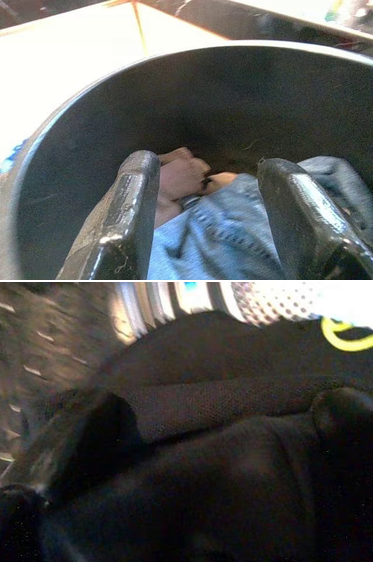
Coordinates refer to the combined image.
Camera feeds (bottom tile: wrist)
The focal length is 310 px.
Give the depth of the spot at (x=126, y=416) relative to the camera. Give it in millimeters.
About 95 mm
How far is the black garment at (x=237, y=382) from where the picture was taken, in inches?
About 3.9 in
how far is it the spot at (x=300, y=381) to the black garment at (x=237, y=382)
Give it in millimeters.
About 22 mm
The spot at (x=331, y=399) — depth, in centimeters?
About 9.1 cm
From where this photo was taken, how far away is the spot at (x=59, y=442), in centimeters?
About 6.3 cm
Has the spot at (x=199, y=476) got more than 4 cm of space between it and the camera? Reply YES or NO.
YES
